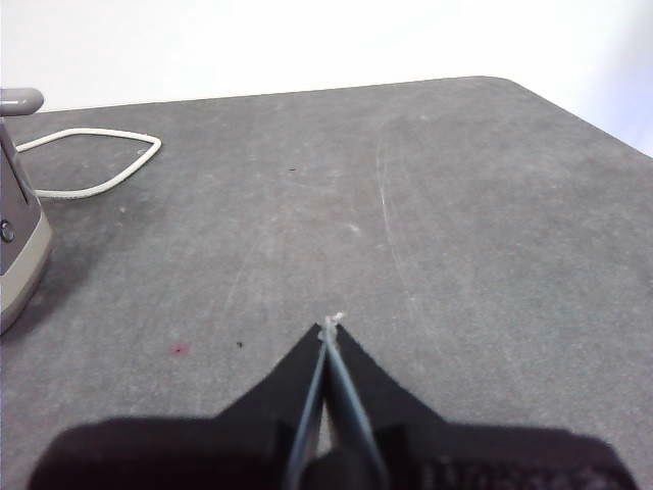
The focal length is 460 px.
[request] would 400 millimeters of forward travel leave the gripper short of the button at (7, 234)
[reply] Nope
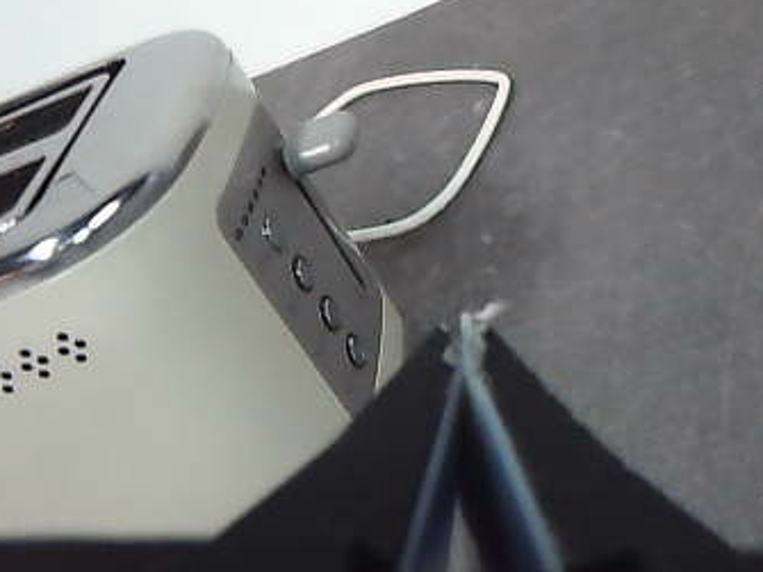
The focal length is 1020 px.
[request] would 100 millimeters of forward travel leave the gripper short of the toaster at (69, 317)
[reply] Yep
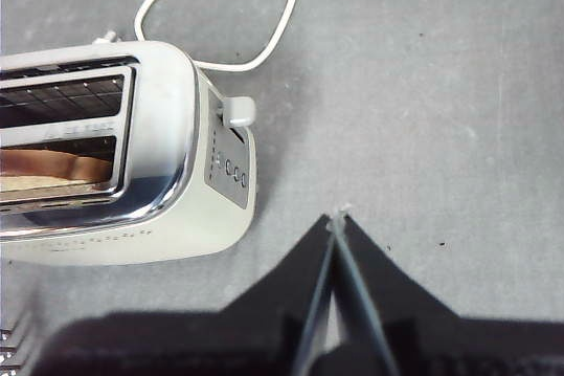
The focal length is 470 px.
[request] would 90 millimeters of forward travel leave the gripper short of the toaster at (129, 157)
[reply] Yep
